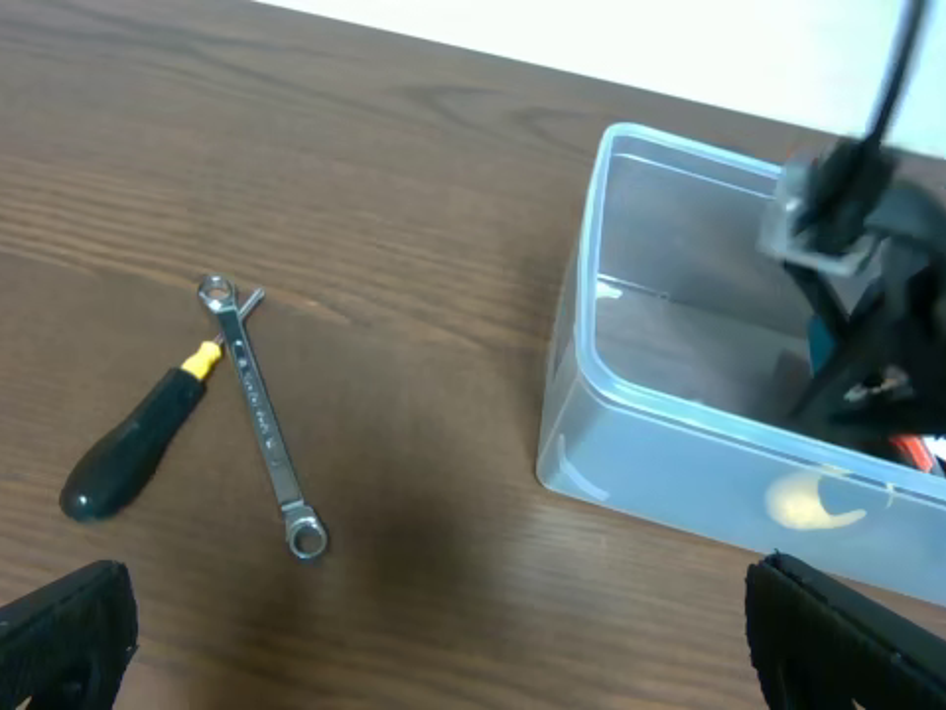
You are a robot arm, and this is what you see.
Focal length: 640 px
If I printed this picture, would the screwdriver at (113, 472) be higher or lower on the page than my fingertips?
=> higher
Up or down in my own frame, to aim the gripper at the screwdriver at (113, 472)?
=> down
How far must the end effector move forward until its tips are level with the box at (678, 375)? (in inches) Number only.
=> 10.1
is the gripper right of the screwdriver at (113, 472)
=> yes
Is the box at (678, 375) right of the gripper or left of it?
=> right
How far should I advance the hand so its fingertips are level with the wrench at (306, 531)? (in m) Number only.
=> 0.141
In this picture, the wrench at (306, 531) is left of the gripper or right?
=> left
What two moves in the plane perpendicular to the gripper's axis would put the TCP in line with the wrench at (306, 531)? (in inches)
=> 2.3 left, then 4.5 down
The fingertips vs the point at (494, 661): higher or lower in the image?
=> higher
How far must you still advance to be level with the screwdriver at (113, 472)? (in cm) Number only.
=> 14.1
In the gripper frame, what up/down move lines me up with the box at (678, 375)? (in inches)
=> 4.0 down
